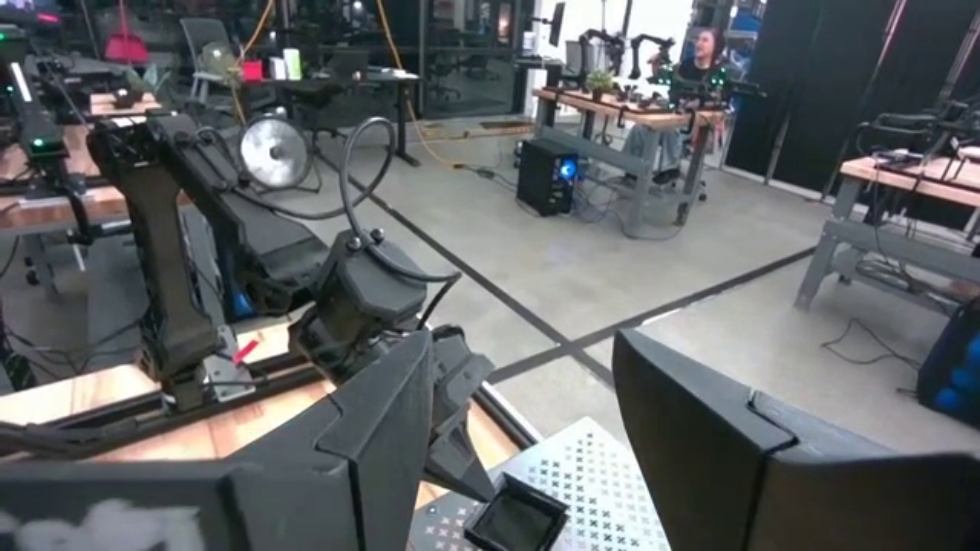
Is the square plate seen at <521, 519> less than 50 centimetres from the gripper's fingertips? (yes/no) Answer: Yes.
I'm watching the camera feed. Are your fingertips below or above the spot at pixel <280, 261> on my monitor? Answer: Below.
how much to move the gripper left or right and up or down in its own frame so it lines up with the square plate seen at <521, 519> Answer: Right 1.7 centimetres; down 27.5 centimetres.
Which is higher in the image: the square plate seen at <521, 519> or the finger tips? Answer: The finger tips.
